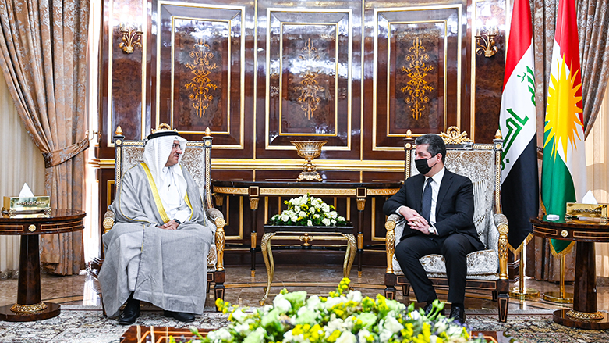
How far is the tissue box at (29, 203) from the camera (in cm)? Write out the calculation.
Edges: (3, 205), (50, 204)
Real size: about 29.6 cm
Size in pixels = sqrt((50 - 3)^2 + (205 - 204)^2) = 47 px
Focal length: about 540 px
Distance = focal length * real size / size in pixels = 540 * 29.6 / 47 = 340.1 cm
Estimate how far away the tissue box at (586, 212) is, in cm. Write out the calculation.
Edges: (566, 209), (607, 212)
Real size: about 25.4 cm
Size in pixels = sqrt((607 - 566)^2 + (212 - 209)^2) = 41 px
Distance = focal length * real size / size in pixels = 540 * 25.4 / 41 = 334.5 cm
